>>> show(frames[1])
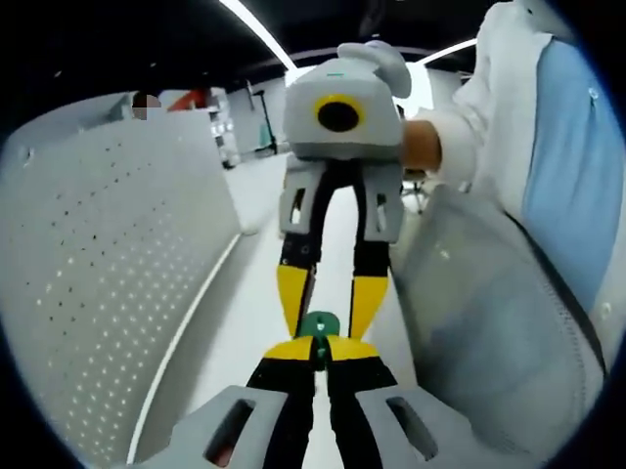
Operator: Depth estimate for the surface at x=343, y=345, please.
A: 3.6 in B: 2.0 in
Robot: A: 3.6 in
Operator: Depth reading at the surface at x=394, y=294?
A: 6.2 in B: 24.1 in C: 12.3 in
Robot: C: 12.3 in
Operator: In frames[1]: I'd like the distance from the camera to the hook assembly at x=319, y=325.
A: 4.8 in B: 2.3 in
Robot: A: 4.8 in
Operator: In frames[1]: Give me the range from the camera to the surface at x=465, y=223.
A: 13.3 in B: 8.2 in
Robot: B: 8.2 in
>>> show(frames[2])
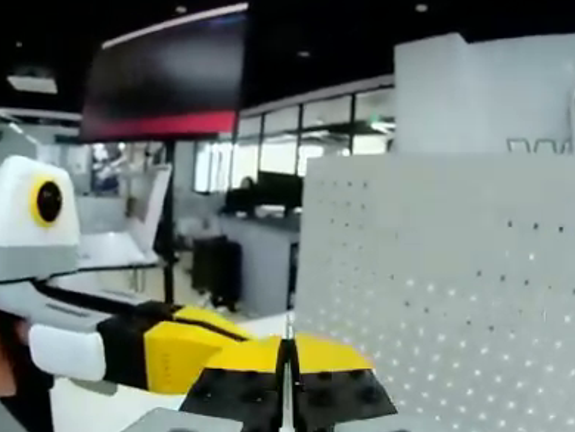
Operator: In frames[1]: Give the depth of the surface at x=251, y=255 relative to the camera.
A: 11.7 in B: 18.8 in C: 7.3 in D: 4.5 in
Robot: B: 18.8 in
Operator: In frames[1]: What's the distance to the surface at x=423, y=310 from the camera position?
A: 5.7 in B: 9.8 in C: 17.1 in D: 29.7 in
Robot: B: 9.8 in
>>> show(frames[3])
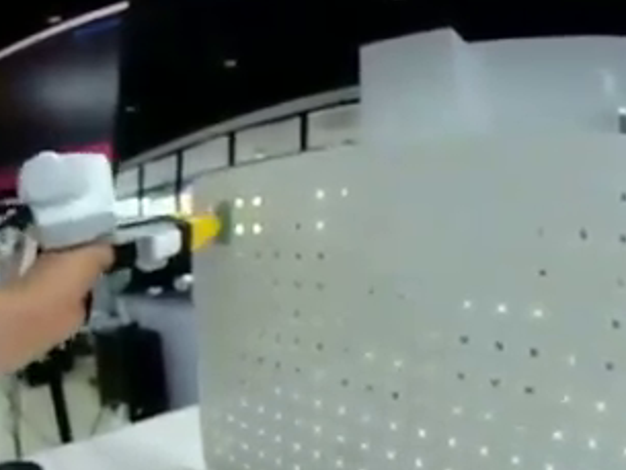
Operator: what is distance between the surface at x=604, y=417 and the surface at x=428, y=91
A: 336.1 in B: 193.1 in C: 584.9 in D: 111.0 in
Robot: D: 111.0 in
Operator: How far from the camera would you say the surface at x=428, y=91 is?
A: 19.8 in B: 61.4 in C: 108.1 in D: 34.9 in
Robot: C: 108.1 in
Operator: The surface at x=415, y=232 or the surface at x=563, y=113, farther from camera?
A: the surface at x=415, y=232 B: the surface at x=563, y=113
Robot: B: the surface at x=563, y=113
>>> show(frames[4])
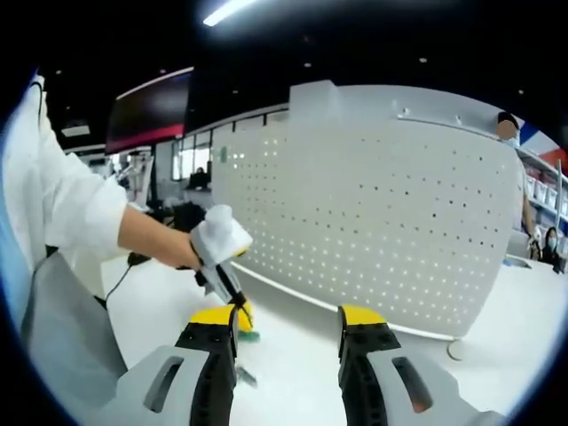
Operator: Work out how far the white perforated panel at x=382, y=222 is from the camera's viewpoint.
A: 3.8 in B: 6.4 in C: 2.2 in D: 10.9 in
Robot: D: 10.9 in
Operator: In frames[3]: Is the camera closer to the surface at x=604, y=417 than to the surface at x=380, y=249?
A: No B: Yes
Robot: B: Yes
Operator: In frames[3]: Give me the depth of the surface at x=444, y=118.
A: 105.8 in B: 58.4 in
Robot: A: 105.8 in
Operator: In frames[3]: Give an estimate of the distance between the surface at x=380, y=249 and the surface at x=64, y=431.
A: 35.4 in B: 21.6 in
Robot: A: 35.4 in
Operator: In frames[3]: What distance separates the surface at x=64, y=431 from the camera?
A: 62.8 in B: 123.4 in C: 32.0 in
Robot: C: 32.0 in
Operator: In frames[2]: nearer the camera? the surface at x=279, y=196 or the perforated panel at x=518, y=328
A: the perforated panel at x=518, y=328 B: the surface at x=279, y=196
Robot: A: the perforated panel at x=518, y=328
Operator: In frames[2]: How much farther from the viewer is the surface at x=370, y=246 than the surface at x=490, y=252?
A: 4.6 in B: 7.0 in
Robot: A: 4.6 in
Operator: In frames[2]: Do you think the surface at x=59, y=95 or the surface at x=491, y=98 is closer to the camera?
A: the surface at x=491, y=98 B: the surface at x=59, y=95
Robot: A: the surface at x=491, y=98
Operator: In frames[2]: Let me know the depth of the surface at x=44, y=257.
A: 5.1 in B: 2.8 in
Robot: A: 5.1 in
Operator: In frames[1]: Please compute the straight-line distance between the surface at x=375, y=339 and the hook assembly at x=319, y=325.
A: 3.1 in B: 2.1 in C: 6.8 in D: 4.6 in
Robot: C: 6.8 in
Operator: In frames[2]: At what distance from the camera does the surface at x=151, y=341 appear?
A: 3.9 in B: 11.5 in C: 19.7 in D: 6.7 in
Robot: A: 3.9 in
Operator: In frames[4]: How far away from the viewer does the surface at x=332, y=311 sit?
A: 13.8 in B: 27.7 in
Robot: A: 13.8 in
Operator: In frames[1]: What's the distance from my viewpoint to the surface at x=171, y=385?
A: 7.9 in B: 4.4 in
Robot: A: 7.9 in
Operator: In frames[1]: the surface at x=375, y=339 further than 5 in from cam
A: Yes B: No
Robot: A: Yes
